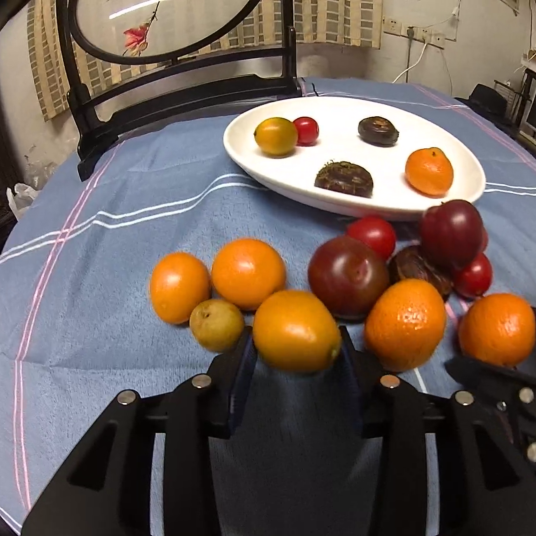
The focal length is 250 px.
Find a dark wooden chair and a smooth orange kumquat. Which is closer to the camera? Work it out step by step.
Dark wooden chair: pixel (182, 98), depth ~ 29.2 cm
Smooth orange kumquat: pixel (295, 330), depth ~ 9.3 cm
Depths: 9.3 < 29.2
Closer to the camera: smooth orange kumquat
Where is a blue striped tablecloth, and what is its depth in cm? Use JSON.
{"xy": [90, 230], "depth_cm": 17.9}
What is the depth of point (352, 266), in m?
0.110
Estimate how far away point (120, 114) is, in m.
0.272
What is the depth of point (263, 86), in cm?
30.9
